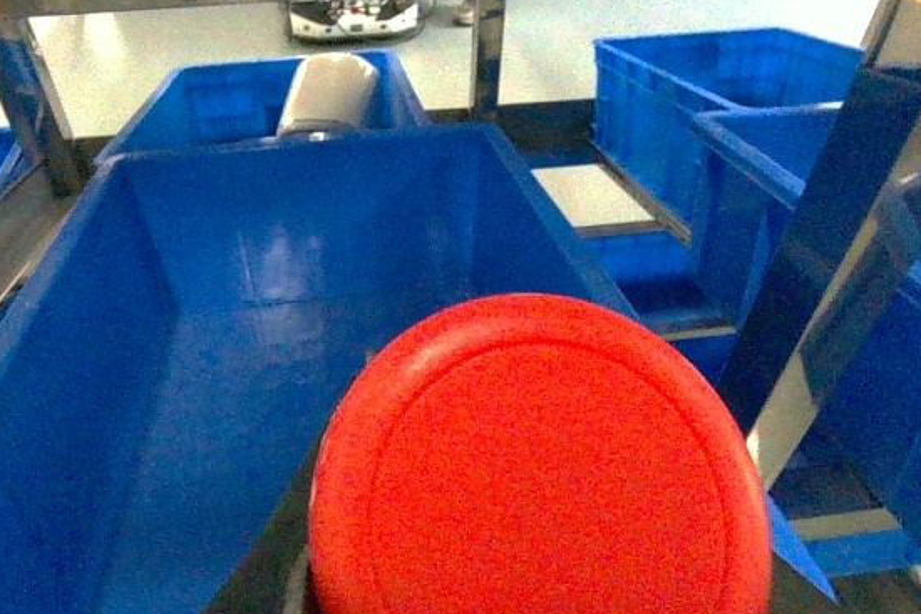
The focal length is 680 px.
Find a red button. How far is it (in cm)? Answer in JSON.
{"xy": [535, 470], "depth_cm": 6.2}
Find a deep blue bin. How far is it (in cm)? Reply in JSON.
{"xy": [221, 102], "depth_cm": 103.1}
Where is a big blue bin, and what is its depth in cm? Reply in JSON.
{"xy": [128, 429], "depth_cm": 52.2}
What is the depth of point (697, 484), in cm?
6.2
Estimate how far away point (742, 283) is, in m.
0.616
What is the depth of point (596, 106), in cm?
109.9
